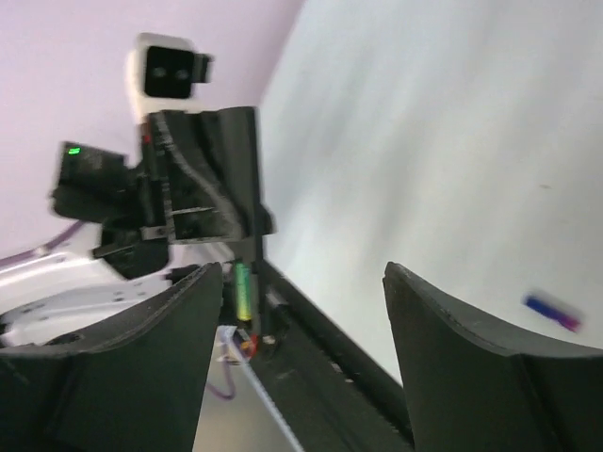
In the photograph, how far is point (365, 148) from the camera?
20.25 inches

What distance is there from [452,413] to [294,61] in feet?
2.343

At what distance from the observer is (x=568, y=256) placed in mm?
309

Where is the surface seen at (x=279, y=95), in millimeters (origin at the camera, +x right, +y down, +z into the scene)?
(-51, -256, 709)

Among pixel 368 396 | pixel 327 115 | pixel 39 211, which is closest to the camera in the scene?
pixel 368 396

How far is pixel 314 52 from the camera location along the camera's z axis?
25.79 inches

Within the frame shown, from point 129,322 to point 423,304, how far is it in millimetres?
75

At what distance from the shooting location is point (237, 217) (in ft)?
0.728

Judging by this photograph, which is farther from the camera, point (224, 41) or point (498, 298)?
point (224, 41)

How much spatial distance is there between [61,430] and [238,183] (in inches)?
6.90

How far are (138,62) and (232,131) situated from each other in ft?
0.392

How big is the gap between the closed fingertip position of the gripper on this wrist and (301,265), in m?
0.414

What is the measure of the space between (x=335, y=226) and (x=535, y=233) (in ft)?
0.832

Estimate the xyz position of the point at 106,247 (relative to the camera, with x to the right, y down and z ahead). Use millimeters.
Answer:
(-201, 19, 369)

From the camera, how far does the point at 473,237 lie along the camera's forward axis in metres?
0.374

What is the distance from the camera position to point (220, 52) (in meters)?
0.726

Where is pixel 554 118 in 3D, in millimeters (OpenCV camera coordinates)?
(233, -103, 341)

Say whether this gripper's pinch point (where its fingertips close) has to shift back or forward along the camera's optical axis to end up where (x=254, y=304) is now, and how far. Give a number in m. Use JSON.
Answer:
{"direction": "forward", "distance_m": 0.088}

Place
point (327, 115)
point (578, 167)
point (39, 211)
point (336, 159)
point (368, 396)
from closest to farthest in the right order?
point (578, 167)
point (368, 396)
point (336, 159)
point (327, 115)
point (39, 211)

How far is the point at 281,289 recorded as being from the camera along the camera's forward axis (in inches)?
23.12

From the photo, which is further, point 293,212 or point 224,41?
point 224,41

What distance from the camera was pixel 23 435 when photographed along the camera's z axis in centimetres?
5.0

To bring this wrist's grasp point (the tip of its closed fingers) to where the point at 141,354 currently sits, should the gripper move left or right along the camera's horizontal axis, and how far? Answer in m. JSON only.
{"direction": "left", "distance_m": 0.033}

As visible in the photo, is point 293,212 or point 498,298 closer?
point 498,298

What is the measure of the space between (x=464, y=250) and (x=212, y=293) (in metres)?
0.316

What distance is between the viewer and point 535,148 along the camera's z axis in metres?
0.348

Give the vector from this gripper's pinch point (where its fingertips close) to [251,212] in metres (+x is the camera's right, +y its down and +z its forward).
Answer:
(-0.032, -0.026, 0.073)
